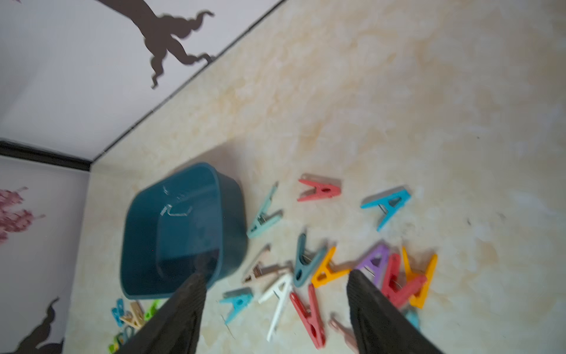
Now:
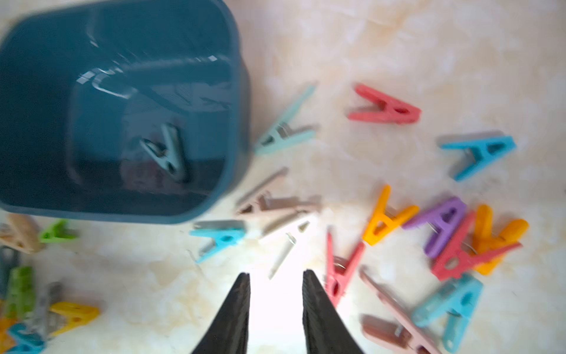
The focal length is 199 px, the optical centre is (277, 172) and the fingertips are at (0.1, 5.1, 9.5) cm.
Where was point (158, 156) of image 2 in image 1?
[200, 249]
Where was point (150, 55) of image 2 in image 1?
[192, 190]
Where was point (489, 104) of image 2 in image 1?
[387, 168]
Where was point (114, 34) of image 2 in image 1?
[174, 187]
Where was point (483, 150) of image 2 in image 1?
[386, 205]
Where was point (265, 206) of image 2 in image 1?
[259, 273]
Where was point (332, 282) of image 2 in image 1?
[309, 326]
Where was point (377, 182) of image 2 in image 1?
[326, 242]
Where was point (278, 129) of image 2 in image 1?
[258, 219]
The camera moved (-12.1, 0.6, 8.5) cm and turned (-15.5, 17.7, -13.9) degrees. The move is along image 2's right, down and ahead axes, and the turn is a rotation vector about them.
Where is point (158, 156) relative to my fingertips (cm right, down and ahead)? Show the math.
Same point in image 1: (200, 249)
Lens distortion: small
Corrected for the turn = (200, 249) rotated by (15.5, -17.7, 13.9) degrees = (111, 170)
Disparity in x = 111 − 158 = -47 px
Pixels from centre = 111 − 277 = -166 px
Depth = (focal length × move right − pixels from centre × move ahead) ÷ disparity = (199 × (-12.1) − (-166) × 8.5) ÷ (-47) = (-2407.9 − (-1411)) ÷ (-47) = -996.9 ÷ (-47) = 21.2 cm
Right of the camera = (x − centre x) × depth ÷ focal length = (158 − 277) × 21.2 ÷ 199 = -12.7 cm
Down from the camera = (y − centre y) × depth ÷ focal length = (156 − 172) × 21.2 ÷ 199 = -1.7 cm
Offset = (right, down, depth) − fingertips = (-12.7, -1.7, 21.2) − (0.1, 5.1, 9.5) = (-12.8, -6.8, 11.7) cm
Is that point where the fingertips would close? no
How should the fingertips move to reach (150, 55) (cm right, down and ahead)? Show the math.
Same point in image 1: (192, 190)
Lens distortion: small
Corrected for the turn = (192, 190) rotated by (15.5, -17.7, 13.9) degrees = (106, 98)
Disparity in x = 106 − 150 = -44 px
Pixels from centre = 106 − 277 = -171 px
Depth = (focal length × move right − pixels from centre × move ahead) ÷ disparity = (199 × (-12.1) − (-171) × 8.5) ÷ (-44) = (-2407.9 − (-1453.5)) ÷ (-44) = -954.4 ÷ (-44) = 21.7 cm
Right of the camera ≈ -13.8 cm
Down from the camera ≈ -11.9 cm
Offset = (right, down, depth) − fingertips = (-13.8, -11.9, 21.7) − (0.1, 5.1, 9.5) = (-13.9, -17.0, 12.2) cm
Is that point where the fingertips would close? no
